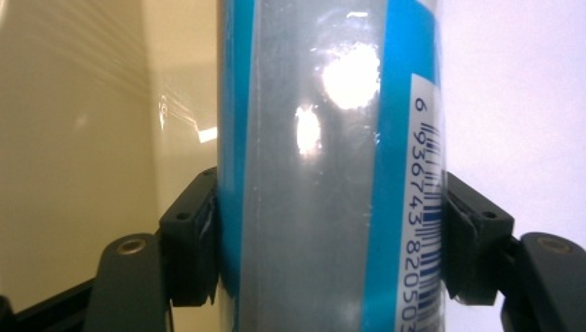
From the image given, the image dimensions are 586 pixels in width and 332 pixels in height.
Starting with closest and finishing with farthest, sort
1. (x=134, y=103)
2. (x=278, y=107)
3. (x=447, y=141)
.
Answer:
1. (x=278, y=107)
2. (x=134, y=103)
3. (x=447, y=141)

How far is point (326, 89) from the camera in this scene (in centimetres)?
5.7

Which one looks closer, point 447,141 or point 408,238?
point 408,238

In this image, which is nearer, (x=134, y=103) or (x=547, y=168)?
(x=134, y=103)

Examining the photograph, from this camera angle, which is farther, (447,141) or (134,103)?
(447,141)

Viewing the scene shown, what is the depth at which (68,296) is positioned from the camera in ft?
0.199

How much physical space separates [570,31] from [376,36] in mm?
388

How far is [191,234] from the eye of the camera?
0.067 metres

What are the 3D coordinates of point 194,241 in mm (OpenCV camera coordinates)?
(-22, 17, 68)

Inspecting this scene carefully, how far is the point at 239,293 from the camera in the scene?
0.071m

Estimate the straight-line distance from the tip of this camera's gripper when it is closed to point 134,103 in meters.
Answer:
0.196

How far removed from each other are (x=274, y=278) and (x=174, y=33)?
10.17 inches

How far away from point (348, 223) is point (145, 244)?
44 mm

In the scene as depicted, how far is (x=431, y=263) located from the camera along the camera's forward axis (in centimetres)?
6.8

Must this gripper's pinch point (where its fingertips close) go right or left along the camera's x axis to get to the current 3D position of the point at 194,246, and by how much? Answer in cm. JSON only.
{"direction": "left", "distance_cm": 3.2}

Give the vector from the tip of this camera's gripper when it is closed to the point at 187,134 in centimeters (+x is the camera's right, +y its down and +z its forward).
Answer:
(-10.2, -3.5, 14.9)

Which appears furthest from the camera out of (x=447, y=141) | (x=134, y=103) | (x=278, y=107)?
(x=447, y=141)

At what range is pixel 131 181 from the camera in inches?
9.25

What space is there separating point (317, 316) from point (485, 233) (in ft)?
0.137

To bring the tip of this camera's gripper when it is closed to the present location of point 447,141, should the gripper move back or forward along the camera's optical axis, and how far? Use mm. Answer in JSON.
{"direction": "forward", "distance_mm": 181}

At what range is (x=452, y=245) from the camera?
0.076 m

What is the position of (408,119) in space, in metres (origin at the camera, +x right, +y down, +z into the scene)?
(0.024, -0.010, 0.061)

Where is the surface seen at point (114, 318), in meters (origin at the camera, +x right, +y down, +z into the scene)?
(-0.029, 0.024, 0.048)

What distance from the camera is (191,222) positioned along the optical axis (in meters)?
0.067

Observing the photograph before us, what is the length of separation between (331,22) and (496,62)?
32.4cm

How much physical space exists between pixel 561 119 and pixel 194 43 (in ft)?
1.229

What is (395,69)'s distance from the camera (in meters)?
0.060
